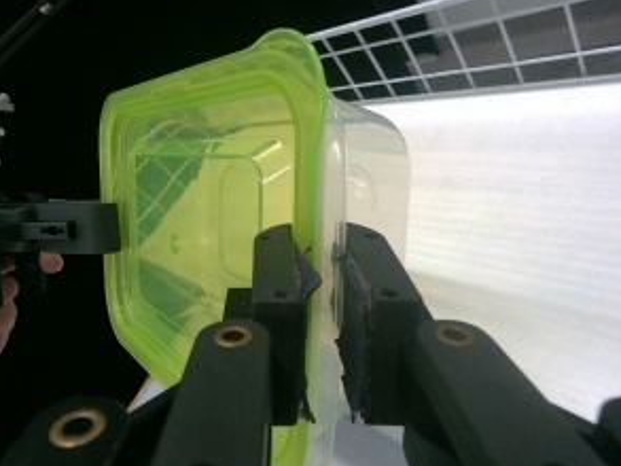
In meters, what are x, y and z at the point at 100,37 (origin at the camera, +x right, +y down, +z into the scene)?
(-0.521, -0.487, 1.107)

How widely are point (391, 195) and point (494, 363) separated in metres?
0.10

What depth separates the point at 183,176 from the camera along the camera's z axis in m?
0.19

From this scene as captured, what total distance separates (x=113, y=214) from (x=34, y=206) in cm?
3.6

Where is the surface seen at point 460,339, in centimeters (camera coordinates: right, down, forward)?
(2.2, 1.6, 7.0)

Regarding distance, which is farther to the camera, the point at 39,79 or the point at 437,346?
the point at 39,79

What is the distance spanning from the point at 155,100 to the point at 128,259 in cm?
7.7

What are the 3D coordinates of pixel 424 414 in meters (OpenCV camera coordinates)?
(0.017, 0.026, 0.068)

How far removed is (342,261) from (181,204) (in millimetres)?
119

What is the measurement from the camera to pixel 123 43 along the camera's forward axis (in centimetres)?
114.8

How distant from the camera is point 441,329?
0.07 m

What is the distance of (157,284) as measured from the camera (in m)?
0.21

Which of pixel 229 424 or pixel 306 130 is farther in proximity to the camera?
pixel 306 130

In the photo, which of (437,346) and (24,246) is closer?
(437,346)

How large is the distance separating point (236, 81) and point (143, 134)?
7.9 cm

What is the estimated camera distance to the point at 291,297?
7.5 cm

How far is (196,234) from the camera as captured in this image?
7.56 inches

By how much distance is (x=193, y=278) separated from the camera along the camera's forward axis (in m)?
0.20

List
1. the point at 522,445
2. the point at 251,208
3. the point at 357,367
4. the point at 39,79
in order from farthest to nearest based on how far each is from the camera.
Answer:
1. the point at 39,79
2. the point at 251,208
3. the point at 357,367
4. the point at 522,445

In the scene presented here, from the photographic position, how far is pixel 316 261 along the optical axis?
0.318ft

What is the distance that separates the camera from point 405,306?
0.07 metres

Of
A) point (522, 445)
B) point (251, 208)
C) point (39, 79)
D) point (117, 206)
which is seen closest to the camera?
point (522, 445)

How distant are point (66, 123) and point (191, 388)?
1236mm
